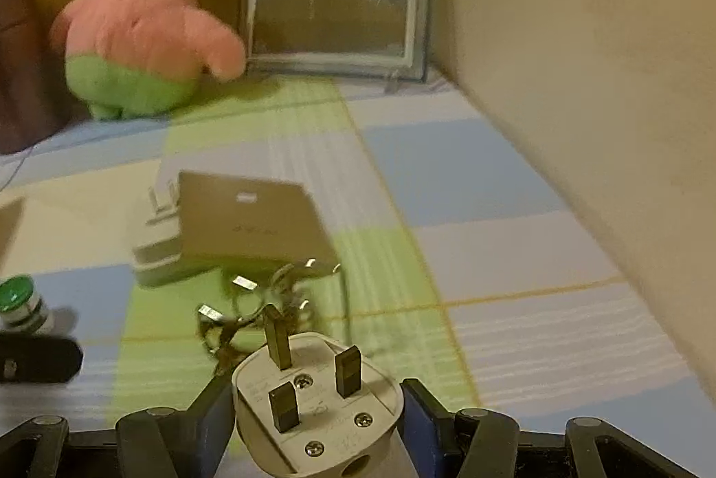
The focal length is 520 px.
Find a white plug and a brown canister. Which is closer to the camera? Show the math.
White plug: at (315, 409), depth ≈ 13.0 cm
Brown canister: at (14, 77), depth ≈ 46.7 cm
Depths: 13.0 < 46.7
Closer: white plug
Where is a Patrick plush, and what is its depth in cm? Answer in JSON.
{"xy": [136, 42], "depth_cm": 44.0}
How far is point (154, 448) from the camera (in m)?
0.080
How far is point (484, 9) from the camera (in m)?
0.398
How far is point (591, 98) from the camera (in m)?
0.277
